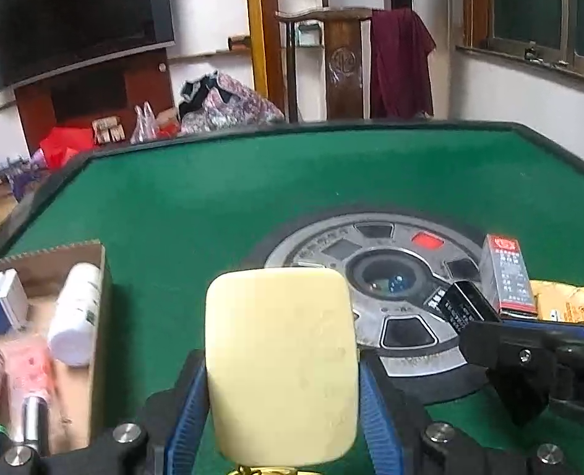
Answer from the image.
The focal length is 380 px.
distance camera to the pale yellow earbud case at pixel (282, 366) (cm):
10.2
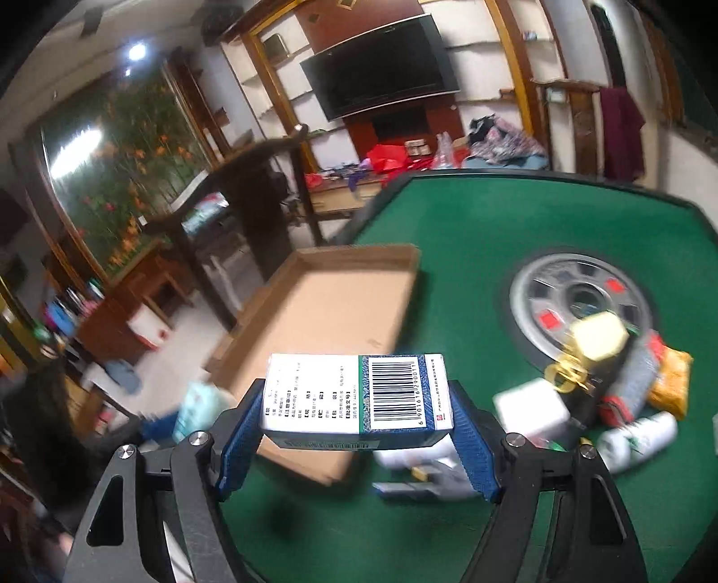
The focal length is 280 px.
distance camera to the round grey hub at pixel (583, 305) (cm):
24.0
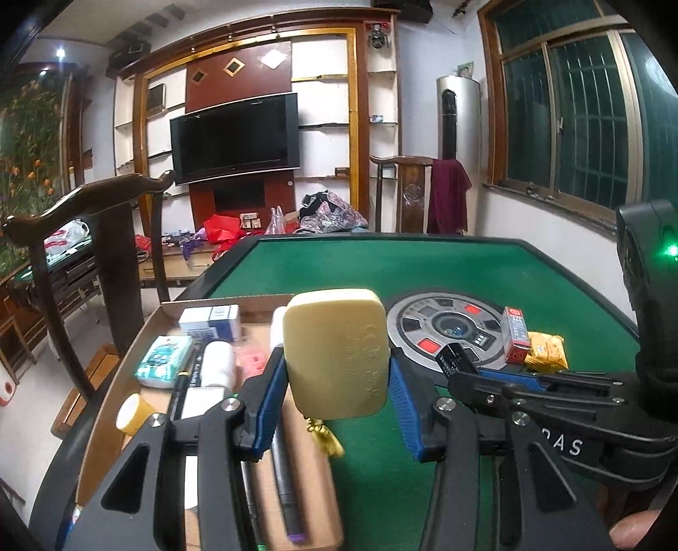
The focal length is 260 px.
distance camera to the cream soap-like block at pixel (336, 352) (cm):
10.6
